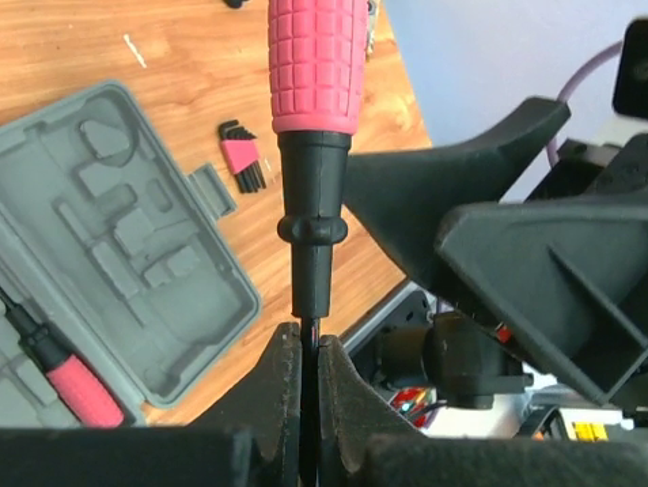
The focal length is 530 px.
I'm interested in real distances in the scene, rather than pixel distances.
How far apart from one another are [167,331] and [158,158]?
12.5cm

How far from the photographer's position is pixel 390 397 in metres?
0.55

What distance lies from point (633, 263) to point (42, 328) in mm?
296

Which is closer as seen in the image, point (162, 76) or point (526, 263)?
point (526, 263)

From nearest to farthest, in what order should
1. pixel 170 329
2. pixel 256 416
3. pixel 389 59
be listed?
pixel 256 416
pixel 170 329
pixel 389 59

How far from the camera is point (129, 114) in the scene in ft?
1.23

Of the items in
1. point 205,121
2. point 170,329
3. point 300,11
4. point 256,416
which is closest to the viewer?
point 256,416

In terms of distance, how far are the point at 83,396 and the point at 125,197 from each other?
0.451 feet

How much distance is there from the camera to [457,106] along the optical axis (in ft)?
2.45

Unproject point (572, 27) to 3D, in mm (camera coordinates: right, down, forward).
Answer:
(289, -250, 633)

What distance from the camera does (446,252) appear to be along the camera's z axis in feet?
0.44

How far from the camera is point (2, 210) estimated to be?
29.6 cm

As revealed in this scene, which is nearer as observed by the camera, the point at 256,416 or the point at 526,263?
the point at 256,416

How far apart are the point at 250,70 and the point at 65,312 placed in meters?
0.28

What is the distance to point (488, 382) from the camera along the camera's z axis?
444 mm

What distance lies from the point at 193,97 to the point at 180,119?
26 mm

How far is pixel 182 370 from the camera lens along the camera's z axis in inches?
14.52

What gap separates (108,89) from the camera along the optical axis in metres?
0.36

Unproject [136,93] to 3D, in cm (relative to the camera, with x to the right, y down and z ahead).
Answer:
(-14.1, -11.2, 40.0)

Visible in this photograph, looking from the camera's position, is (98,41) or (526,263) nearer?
(526,263)

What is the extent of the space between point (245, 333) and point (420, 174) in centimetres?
27.4

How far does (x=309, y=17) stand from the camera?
10.9 centimetres

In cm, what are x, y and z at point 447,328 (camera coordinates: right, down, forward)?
(11.0, 7.6, 47.3)
